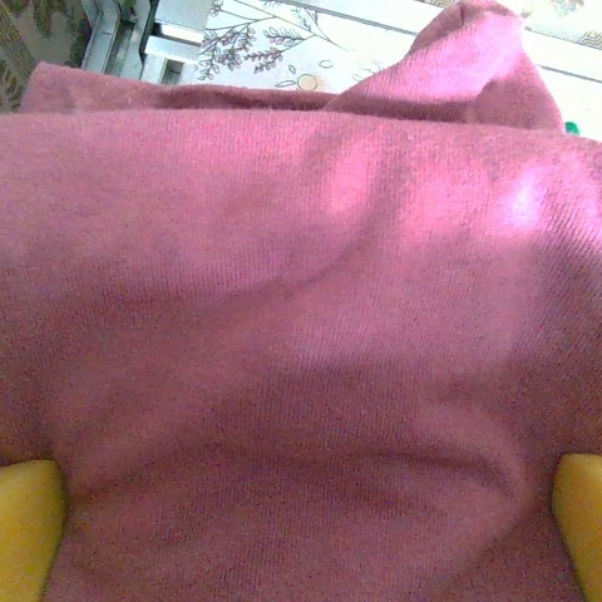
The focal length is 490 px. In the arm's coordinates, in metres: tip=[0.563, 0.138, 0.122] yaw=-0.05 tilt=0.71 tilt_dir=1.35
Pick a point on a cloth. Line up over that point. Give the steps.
Cloth: at (300, 385)
Going straight down, the gripper lands at: (309, 480)
Gap right in the image ≈ -0.005 m
Gap up in the image ≈ 0.016 m
Image right, in the arm's axes = (cos(yaw), sin(yaw)) = (cos(-0.05), sin(-0.05)) = (0.999, -0.050)
Image up, in the arm's axes = (-sin(yaw), cos(yaw)) = (0.050, 0.999)
Move = gap right * image right + gap up * image up = -0.005 * (0.999, -0.050) + 0.016 * (0.050, 0.999) = (-0.004, 0.016) m
Target = tip + move = (0.563, 0.138) + (-0.004, 0.016) = (0.559, 0.154) m
Length of the move = sqrt((-0.004)^2 + 0.016^2) = 0.016 m
Lined up before moving (within 0.02 m)? 0.016 < 0.02, so yes
